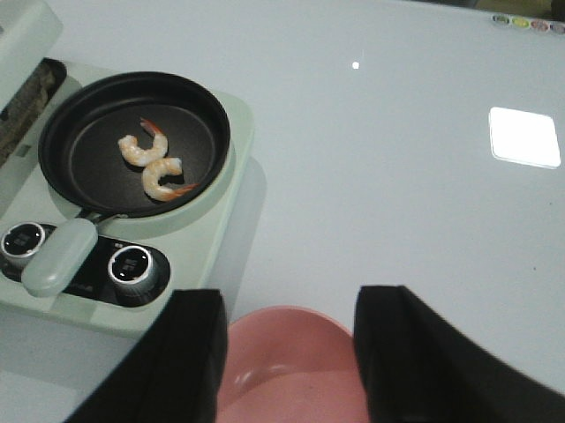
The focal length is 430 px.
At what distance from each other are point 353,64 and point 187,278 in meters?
0.386

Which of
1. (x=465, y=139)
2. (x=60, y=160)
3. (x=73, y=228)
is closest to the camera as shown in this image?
(x=73, y=228)

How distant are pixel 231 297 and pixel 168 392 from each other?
0.319m

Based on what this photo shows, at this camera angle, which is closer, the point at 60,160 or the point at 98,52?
the point at 60,160

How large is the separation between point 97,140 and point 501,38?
564 millimetres

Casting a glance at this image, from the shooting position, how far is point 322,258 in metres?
0.418

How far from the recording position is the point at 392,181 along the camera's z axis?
47.6cm

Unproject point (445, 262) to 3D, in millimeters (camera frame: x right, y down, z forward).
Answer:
(159, 59, 422)

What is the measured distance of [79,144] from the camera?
407 mm

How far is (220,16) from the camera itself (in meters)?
0.625

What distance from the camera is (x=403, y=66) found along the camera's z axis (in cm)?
58.6

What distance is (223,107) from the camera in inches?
17.47

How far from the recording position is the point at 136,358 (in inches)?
3.37

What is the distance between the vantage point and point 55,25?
0.404 m

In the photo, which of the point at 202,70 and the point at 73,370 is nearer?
the point at 73,370

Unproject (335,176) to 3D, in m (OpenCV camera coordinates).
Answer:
(0.060, -0.027, 0.475)

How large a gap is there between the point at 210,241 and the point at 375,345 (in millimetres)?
274

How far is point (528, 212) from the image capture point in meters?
0.459

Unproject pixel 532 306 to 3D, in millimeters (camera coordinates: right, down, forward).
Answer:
(230, 96, 400)

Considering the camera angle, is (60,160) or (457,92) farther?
(457,92)

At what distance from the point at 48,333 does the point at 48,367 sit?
2.8 centimetres

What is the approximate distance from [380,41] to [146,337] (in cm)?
60.2

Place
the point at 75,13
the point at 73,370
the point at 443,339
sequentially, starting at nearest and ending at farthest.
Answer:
the point at 443,339
the point at 73,370
the point at 75,13
